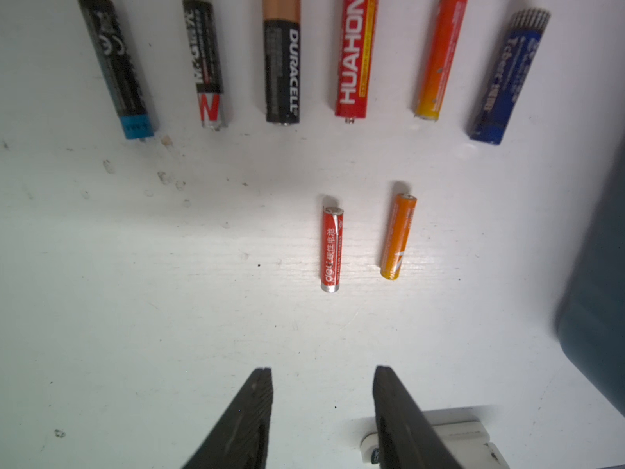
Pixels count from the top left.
Comparing the spot at (280, 75) with the orange battery seen at (397, 237), the object at greater depth is the orange battery seen at (397, 237).
Between the spot at (220, 58) and the spot at (154, 261), the one that lies farther from the camera is the spot at (154, 261).
The spot at (280, 75) and the tabletop seen at (117, 304) sit about 13 centimetres from each other.
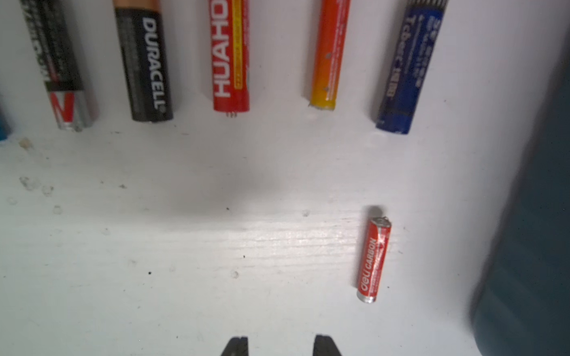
Between the spot at (308, 22) and the small red battery seen at (374, 258), the one that lies farther from the camera is the small red battery seen at (374, 258).
The small red battery seen at (374, 258) and the spot at (270, 29) sit about 10 centimetres from each other.
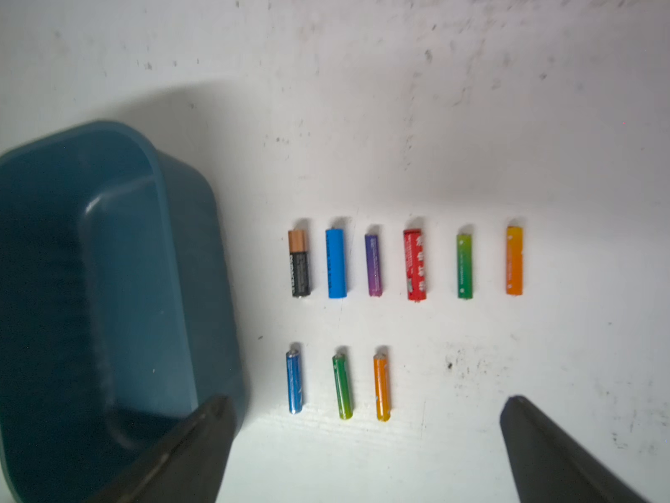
The box seen at (67, 283) and the spot at (314, 373) sit about 22 centimetres from each other.
